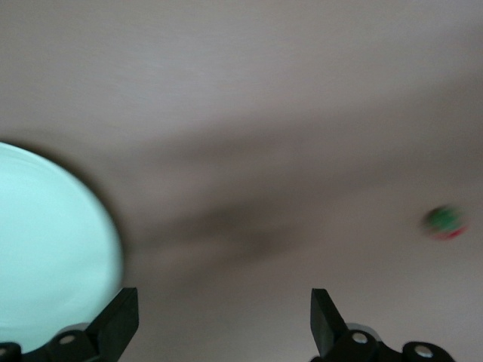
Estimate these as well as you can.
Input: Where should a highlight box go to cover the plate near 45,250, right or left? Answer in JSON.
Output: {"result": "left"}
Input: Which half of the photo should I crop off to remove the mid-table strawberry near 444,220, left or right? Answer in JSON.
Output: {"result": "right"}
